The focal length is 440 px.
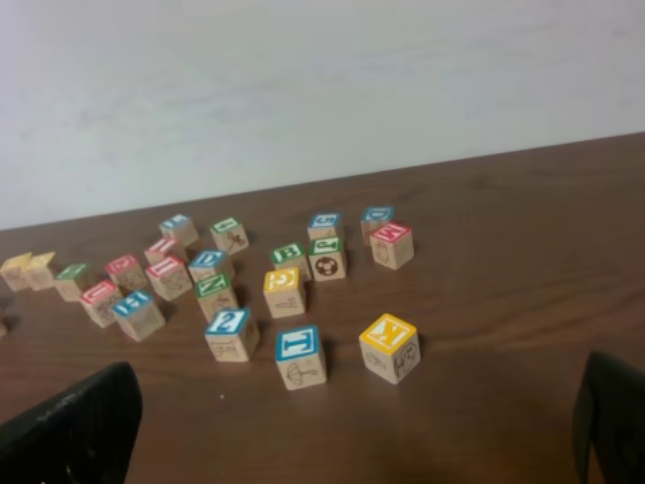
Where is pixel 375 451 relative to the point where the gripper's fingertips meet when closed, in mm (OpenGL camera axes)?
(26, -90, -164)

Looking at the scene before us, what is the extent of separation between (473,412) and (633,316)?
5.54 inches

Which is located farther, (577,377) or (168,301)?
(168,301)

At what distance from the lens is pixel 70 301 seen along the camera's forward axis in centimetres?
48.7

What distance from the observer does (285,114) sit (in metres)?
0.583

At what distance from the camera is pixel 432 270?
1.288 feet

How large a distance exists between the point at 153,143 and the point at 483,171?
0.450 metres

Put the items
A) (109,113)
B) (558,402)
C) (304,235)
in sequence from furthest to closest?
1. (109,113)
2. (304,235)
3. (558,402)

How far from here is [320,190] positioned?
597 mm

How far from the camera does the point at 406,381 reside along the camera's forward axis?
0.970 ft

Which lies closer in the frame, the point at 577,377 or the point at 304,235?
the point at 577,377

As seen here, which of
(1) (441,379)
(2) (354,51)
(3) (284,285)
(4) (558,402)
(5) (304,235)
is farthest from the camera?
(2) (354,51)

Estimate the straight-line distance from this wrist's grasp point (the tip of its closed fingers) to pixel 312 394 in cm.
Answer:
22.3

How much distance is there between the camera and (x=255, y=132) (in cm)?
60.0

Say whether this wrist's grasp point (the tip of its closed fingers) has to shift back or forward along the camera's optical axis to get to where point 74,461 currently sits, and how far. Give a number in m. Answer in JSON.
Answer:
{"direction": "back", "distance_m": 0.020}

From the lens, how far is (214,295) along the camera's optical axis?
0.387 m

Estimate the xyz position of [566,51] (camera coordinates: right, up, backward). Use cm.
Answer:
(29.6, 23.1, -50.5)

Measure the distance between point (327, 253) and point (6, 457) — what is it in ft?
1.121

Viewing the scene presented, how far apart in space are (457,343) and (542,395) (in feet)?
0.221

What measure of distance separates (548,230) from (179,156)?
0.490m

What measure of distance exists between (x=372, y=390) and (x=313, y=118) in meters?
0.393

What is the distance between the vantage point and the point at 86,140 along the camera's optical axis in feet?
2.072

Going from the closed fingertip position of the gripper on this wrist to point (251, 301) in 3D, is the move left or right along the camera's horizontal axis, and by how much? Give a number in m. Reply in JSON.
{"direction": "left", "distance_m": 0.072}

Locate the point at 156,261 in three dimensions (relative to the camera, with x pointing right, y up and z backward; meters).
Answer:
(-0.177, -0.021, -0.480)

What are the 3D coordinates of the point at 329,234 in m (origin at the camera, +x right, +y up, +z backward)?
(0.008, 0.008, -0.446)

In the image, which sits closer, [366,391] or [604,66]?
[366,391]

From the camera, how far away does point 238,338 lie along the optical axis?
334 mm
